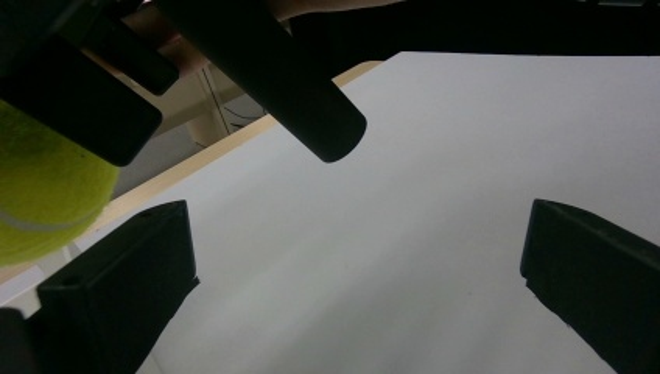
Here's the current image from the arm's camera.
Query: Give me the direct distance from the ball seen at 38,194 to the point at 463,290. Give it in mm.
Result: about 229 mm
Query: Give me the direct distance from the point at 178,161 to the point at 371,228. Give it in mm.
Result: about 2172 mm
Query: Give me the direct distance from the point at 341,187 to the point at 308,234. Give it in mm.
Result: about 71 mm
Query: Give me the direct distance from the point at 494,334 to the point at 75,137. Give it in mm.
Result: about 223 mm
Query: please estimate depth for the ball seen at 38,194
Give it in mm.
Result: about 79 mm
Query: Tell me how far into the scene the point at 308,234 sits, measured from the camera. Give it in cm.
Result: about 30.4 cm
